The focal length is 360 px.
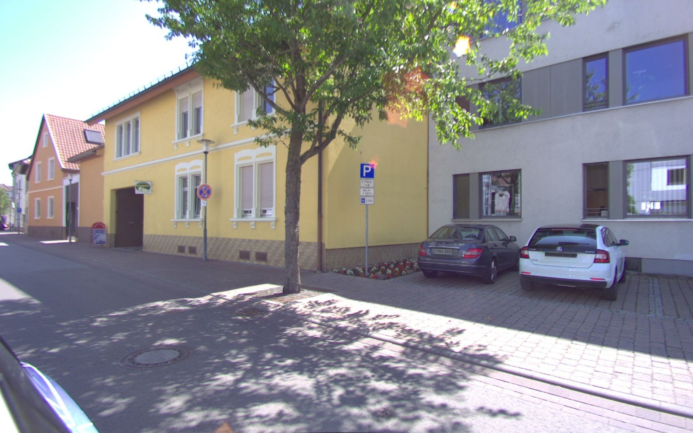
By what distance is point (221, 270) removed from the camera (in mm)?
10577

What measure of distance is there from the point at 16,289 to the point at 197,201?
8.01m

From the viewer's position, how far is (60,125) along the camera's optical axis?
30.5 m

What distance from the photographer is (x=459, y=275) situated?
31.2ft

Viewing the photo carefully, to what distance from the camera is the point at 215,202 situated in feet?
45.4

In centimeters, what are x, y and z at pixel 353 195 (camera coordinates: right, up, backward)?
(38, 59, -1102)

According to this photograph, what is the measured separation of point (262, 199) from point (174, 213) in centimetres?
590

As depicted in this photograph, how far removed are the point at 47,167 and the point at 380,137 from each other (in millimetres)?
31281

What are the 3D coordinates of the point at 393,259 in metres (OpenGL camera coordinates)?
(1.86, -1.54, -12.72)

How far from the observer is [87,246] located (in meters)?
20.1

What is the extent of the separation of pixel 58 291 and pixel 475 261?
29.4 ft

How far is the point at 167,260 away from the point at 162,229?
12.7ft

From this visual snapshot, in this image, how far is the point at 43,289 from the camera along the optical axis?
7.76 meters

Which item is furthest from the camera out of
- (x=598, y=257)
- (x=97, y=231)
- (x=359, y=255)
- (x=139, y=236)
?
(x=139, y=236)

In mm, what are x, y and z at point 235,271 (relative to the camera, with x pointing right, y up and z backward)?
(-3007, -1567, -10302)

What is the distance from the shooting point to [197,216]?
15406 millimetres

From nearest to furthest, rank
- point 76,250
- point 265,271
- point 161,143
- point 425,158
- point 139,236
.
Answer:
point 265,271
point 425,158
point 161,143
point 76,250
point 139,236

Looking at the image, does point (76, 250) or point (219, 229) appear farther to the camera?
point (76, 250)

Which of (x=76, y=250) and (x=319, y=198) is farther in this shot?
(x=76, y=250)

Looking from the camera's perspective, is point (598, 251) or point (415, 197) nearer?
point (598, 251)

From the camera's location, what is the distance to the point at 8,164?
2063 inches

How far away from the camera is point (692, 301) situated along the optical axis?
6568mm

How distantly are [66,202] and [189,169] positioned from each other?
19.1m
